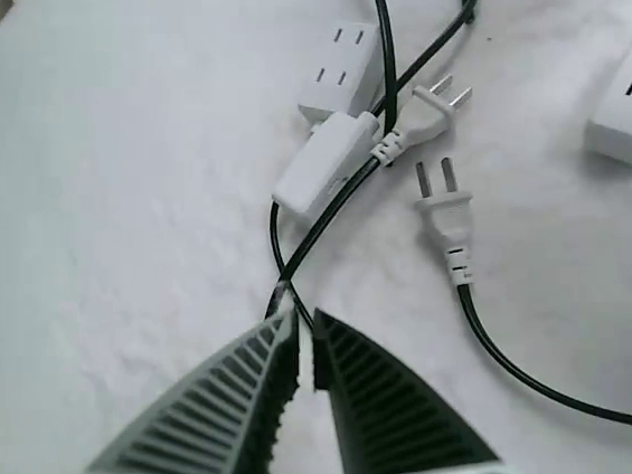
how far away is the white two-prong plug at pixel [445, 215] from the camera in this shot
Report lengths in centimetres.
19.8

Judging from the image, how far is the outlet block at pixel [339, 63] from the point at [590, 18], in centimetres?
9.8

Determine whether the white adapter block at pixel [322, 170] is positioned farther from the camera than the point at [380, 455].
Yes

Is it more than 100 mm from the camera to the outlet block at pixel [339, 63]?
Yes

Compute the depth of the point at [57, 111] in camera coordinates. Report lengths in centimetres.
28.4

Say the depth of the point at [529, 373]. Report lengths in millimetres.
180

